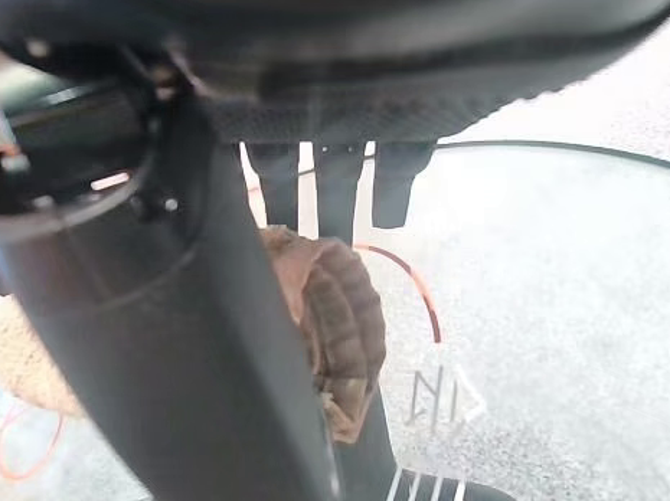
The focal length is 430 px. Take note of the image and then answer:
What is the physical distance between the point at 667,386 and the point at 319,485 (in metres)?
0.50

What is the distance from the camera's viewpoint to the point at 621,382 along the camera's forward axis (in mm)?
462

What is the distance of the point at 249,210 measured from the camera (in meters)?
0.06

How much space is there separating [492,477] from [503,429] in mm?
51

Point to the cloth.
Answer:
(329, 321)

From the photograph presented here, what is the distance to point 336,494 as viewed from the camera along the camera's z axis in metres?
0.08

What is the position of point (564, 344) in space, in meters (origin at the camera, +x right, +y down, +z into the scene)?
(0.254, 0.107, 0.507)

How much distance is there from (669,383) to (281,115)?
0.53 metres

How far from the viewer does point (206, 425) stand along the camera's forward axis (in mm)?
60

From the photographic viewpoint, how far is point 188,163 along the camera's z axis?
51 mm

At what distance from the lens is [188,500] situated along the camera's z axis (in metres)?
0.07

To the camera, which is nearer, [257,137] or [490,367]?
[257,137]

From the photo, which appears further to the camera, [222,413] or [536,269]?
[536,269]

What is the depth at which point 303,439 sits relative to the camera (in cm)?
7.0

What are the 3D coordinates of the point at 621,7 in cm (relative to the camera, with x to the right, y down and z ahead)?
(3.1, -2.7, 5.1)

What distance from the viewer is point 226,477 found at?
6.5cm

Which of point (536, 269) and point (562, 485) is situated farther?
point (536, 269)

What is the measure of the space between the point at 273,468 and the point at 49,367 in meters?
0.17
